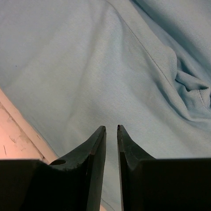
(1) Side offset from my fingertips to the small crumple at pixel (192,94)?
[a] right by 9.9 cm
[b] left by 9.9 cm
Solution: [a] right by 9.9 cm
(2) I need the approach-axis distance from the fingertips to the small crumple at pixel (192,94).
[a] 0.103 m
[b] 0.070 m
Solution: [b] 0.070 m
